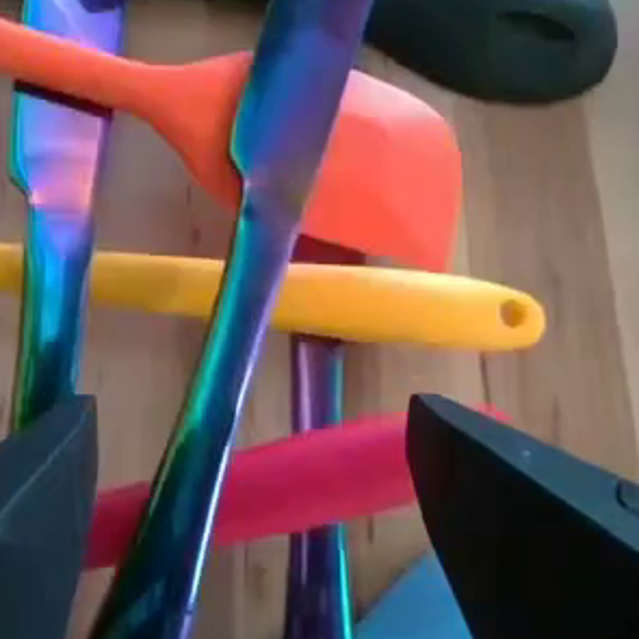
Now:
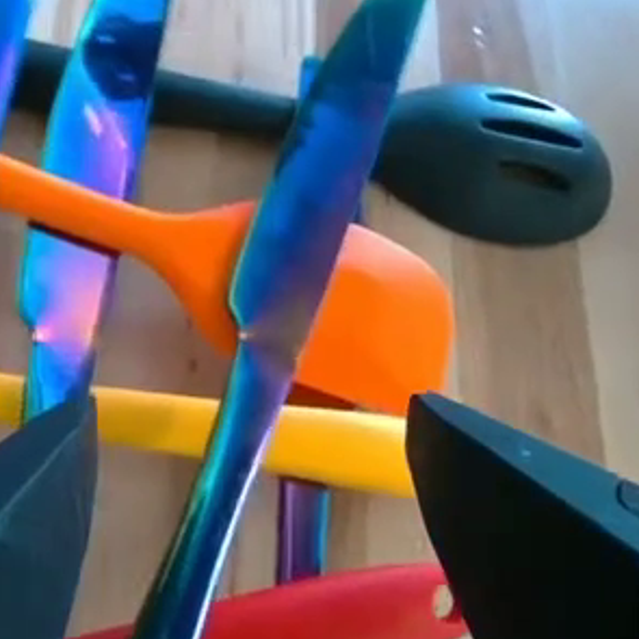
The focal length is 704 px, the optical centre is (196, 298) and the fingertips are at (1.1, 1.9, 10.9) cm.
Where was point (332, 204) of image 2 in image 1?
[329, 58]
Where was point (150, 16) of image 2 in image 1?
out of view
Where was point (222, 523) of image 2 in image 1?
[229, 401]
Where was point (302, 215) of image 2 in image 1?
[299, 69]
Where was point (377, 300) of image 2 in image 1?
[384, 147]
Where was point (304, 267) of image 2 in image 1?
[304, 123]
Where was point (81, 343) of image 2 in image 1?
[79, 209]
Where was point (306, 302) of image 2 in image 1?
[308, 160]
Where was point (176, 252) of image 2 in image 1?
[171, 106]
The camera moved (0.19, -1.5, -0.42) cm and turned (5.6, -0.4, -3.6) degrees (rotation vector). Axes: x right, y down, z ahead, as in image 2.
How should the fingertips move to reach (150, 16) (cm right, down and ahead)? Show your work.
Same point in image 1: out of view, so can't triangulate
Estimated depth ≈ 16.5 cm
Right of the camera = (x − centre x) × depth ÷ focal length = (150 − 196) × 16.5 ÷ 704 = -1.1 cm
Down from the camera = (y − centre y) × depth ÷ focal length = (16 − 298) × 16.5 ÷ 704 = -6.6 cm
Offset = (right, down, depth) − fingertips = (-1.1, -6.6, 16.5) − (1.1, 1.9, 10.9) = (-2.2, -8.5, 5.6) cm
Between the fingers? no
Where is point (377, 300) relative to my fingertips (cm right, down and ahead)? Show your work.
Same point in image 1: (384, 147)
Lens distortion: small
Without the rotation = (384, 147) rotated by (-5.6, 0.4, 3.6) degrees = (393, 229)
Parallax in y = 229 − 300 = -71 px
Pixels from centre = 229 − 298 = -69 px
Depth = (focal length × move down − pixels from centre × move ahead) ÷ parallax = (704 × (-1.5) − (-69) × (-0.42)) ÷ (-71) = (-1056 − 28.98) ÷ (-71) = -1084.98 ÷ (-71) = 15.3 cm
Right of the camera = (x − centre x) × depth ÷ focal length = (377 − 196) × 15.3 ÷ 704 = 3.9 cm
Down from the camera = (y − centre y) × depth ÷ focal length = (300 − 298) × 15.3 ÷ 704 = 0.0 cm
Offset = (right, down, depth) − fingertips = (3.9, 0.0, 15.3) − (1.1, 1.9, 10.9) = (2.8, -1.9, 4.4) cm
Between the fingers? no
